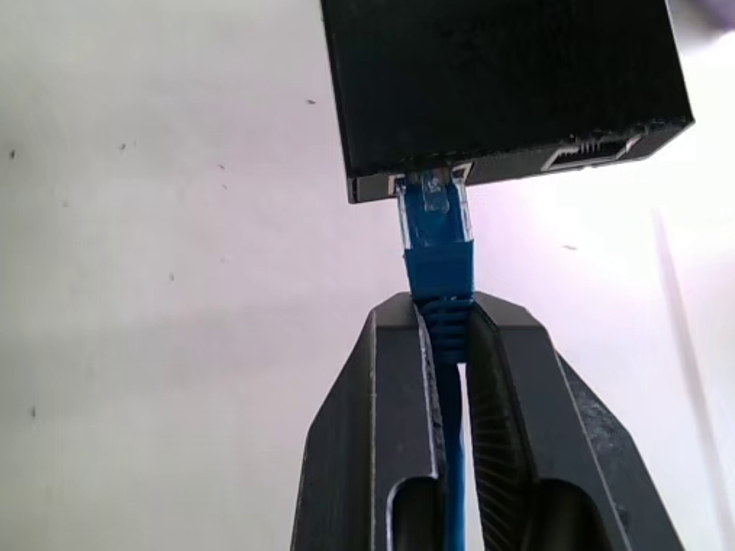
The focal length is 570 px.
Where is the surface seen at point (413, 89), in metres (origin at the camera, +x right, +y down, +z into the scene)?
(0.007, -0.028, 0.088)

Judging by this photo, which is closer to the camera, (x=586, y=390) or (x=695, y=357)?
(x=586, y=390)

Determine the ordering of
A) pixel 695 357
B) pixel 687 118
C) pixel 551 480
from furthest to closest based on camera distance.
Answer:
pixel 695 357 > pixel 687 118 > pixel 551 480

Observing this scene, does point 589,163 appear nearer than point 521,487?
No

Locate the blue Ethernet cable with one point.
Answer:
(439, 241)

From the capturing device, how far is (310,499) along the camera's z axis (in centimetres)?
6.2

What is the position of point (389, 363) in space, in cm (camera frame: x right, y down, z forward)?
(0.3, 1.2, 7.5)

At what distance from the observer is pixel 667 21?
0.09 metres

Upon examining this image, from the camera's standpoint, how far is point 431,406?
6.9 cm

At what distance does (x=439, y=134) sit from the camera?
0.286 ft

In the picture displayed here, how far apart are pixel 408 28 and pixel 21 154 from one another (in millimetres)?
113

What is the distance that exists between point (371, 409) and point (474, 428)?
0.068 feet

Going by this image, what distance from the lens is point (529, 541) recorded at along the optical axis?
64 millimetres

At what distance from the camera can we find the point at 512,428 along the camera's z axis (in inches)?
2.59

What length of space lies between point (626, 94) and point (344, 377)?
0.06 metres

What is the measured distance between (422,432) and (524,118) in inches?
1.96

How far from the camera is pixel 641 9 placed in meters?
0.09

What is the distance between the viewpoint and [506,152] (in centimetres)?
8.7
